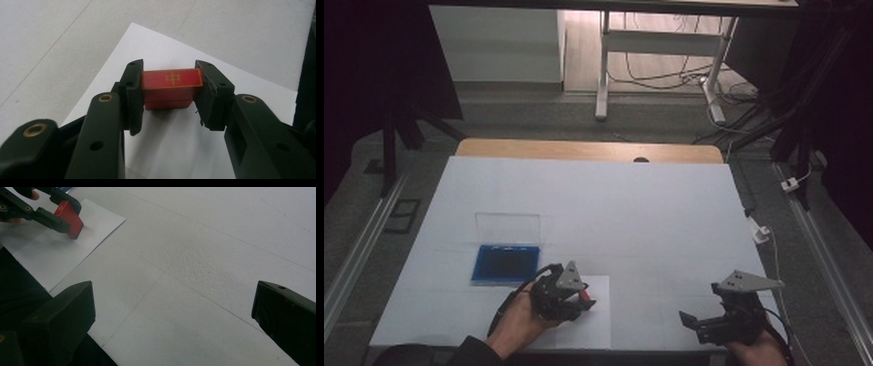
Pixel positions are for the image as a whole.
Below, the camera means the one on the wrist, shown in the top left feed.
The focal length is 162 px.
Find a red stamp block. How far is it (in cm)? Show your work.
Position in the image: (171, 89)
Endpoints: (143, 90), (201, 87)
Apparent span = √((201 - 143)² + (90 - 87)²) = 58 px
Actual span ≈ 2.8 cm
Depth = focal length × actual span / apparent span = 162 × 2.8 / 58 = 7.8 cm
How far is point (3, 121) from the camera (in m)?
0.117
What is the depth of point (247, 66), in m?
0.136
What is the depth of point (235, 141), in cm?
7.0
